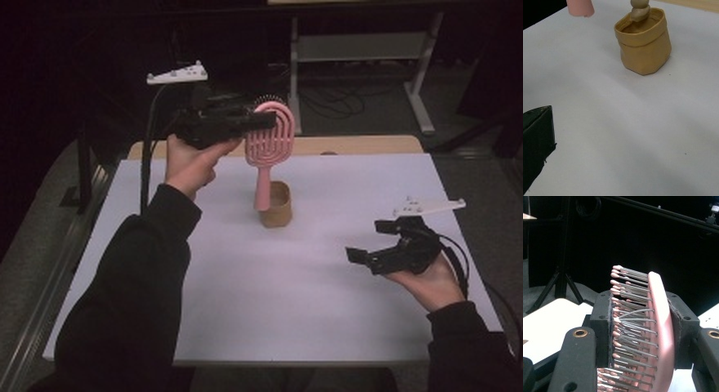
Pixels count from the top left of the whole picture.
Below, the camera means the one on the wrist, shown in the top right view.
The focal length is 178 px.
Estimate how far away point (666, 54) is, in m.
0.28
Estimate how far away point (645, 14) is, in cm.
26.6
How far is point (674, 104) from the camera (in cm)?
24.0
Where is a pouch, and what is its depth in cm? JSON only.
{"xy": [644, 41], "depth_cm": 23.9}
